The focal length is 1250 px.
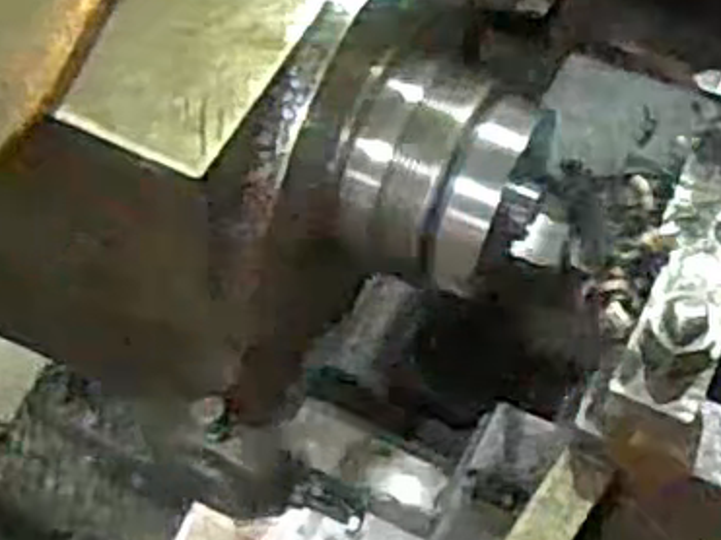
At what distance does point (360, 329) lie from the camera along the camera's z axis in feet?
1.719

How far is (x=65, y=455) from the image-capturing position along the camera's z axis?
616mm

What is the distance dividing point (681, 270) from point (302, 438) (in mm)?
172

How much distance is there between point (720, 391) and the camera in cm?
40.0

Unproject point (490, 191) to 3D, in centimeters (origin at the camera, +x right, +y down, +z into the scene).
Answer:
(4.0, -2.4, 38.6)

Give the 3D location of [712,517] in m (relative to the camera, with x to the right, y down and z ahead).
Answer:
(0.118, 0.083, 0.415)

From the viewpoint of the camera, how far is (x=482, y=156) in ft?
1.273

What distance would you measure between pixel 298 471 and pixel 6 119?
20.2cm

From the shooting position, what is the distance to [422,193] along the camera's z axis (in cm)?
38.5

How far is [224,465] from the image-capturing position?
1.543 feet

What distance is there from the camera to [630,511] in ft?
1.372

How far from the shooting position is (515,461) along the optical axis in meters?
0.451

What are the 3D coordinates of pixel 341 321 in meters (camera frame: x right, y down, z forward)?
(-0.008, 0.021, 0.521)

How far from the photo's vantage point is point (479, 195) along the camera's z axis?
387 mm
